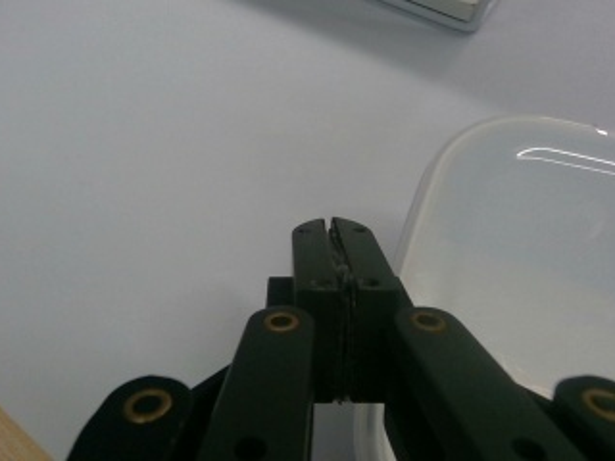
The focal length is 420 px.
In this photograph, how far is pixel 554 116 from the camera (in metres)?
0.199

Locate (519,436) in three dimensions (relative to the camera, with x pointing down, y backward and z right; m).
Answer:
(0.024, -0.049, 0.025)

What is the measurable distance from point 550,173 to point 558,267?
0.044 m

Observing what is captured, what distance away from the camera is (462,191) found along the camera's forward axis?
0.596 feet

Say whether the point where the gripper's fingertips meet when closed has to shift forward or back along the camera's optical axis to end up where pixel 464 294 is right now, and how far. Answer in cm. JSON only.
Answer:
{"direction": "forward", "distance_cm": 5.0}

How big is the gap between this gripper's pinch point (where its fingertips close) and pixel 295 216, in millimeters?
69

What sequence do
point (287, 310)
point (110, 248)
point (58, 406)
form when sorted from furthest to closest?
point (110, 248), point (58, 406), point (287, 310)

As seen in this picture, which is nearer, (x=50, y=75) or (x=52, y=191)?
(x=52, y=191)

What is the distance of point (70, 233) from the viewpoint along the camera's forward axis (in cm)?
17.9

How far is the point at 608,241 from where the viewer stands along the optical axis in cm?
17.1

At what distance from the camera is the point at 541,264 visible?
168mm

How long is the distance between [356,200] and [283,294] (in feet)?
0.333

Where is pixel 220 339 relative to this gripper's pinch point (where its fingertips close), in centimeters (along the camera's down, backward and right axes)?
(3.5, -4.6, -3.8)

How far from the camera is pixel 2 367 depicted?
15.5 cm

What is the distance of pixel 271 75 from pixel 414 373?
18.4cm

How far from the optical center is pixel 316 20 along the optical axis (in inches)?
9.07

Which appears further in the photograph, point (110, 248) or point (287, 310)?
point (110, 248)

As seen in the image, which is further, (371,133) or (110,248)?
(371,133)

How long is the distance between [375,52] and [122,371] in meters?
0.191

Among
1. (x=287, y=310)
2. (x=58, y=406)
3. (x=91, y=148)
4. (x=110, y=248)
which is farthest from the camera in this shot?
(x=91, y=148)

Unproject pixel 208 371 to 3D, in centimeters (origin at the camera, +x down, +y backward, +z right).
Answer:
(5.2, -15.3, -3.7)

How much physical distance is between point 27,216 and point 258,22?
6.10 inches

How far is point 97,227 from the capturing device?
0.180 m

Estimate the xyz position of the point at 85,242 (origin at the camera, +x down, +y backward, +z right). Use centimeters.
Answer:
(0.5, -17.7, -9.6)

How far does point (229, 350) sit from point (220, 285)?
2.6 centimetres

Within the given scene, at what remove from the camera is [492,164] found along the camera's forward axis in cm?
18.7

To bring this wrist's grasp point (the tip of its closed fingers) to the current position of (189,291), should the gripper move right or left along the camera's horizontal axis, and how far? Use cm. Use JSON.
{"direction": "left", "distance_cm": 5.3}
